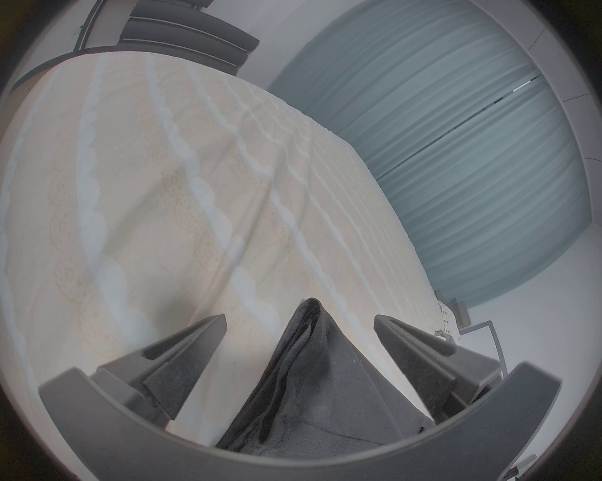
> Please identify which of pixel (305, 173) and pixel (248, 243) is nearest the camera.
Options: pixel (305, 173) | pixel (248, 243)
pixel (248, 243)
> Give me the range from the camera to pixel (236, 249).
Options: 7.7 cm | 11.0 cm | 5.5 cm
11.0 cm
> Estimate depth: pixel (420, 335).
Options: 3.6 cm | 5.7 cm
5.7 cm
